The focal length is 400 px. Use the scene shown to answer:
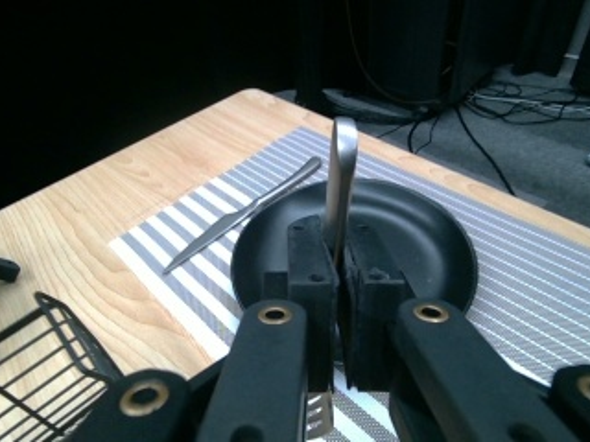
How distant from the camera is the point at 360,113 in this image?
171.5 cm

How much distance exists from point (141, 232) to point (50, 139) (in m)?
0.847

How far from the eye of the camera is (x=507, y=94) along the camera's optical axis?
1775 millimetres

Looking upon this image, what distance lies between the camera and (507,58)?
1.895m

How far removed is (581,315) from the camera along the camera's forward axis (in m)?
0.317

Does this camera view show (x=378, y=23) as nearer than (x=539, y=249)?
No

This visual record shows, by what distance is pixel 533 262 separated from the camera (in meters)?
0.358

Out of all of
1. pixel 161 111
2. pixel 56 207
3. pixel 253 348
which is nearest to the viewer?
pixel 253 348

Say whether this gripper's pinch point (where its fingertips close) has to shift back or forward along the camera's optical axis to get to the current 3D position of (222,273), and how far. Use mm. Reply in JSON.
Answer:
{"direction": "forward", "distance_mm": 273}

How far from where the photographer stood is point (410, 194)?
398mm

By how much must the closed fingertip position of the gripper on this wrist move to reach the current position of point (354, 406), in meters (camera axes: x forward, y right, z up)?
(0.173, 0.034, -0.126)

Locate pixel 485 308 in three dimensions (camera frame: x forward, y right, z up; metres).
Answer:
(0.330, 0.158, -0.072)

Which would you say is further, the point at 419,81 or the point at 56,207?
the point at 419,81

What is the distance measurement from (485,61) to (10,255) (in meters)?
1.816

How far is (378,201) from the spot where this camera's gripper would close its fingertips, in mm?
307

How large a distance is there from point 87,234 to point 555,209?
133.2 centimetres

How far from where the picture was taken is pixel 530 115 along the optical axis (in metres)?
1.643

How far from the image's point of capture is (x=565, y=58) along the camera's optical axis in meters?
1.814

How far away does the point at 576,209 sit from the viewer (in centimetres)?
124.9

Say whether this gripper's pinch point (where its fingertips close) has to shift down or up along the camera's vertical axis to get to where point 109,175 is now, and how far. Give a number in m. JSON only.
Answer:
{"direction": "up", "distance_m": 0.066}

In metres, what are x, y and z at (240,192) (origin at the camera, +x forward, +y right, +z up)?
(0.472, -0.064, 0.034)

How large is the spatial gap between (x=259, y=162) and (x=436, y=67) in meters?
1.241

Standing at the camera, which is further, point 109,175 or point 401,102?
point 401,102

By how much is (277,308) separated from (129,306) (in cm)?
33.8

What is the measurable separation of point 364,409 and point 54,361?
10.21 inches

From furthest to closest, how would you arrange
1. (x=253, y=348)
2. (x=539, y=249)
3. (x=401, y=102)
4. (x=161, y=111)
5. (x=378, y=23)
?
(x=401, y=102)
(x=378, y=23)
(x=161, y=111)
(x=539, y=249)
(x=253, y=348)

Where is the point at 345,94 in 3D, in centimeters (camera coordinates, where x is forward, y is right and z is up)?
(174.5, 22.0, 55.0)
